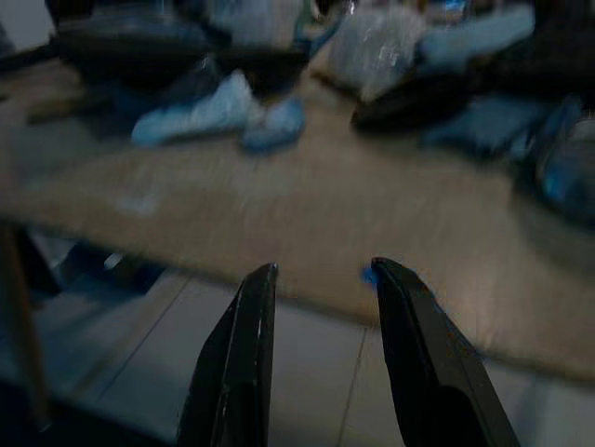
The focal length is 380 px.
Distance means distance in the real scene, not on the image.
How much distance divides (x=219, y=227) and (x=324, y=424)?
0.768 metres

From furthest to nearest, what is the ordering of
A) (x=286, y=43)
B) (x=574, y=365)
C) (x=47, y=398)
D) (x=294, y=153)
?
(x=47, y=398) → (x=286, y=43) → (x=294, y=153) → (x=574, y=365)

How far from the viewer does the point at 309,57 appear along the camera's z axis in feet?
1.387

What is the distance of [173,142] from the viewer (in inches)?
12.15

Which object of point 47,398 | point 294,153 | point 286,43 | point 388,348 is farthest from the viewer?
point 47,398

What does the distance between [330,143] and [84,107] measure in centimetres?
27.5

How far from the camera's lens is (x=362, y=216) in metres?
0.207

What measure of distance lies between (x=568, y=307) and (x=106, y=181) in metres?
0.275

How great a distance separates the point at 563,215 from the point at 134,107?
1.137 feet

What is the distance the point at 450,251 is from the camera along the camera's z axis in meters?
0.180

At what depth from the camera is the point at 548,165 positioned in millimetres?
231

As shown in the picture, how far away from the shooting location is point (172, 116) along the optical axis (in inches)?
12.86

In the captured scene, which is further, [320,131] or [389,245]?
[320,131]

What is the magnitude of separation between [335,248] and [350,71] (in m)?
0.272

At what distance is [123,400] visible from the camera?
2.947 feet

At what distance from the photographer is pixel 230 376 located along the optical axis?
0.068 meters

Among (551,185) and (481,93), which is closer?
(551,185)

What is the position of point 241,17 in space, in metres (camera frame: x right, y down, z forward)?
(-0.061, -0.218, 0.415)

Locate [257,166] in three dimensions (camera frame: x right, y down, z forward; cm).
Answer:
(-2.8, -3.6, 26.5)

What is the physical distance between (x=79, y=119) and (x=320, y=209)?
11.19 inches

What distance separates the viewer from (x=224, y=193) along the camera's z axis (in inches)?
9.37

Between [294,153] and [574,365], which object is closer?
[574,365]

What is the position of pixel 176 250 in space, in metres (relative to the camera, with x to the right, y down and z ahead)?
(-0.062, 0.017, 0.195)
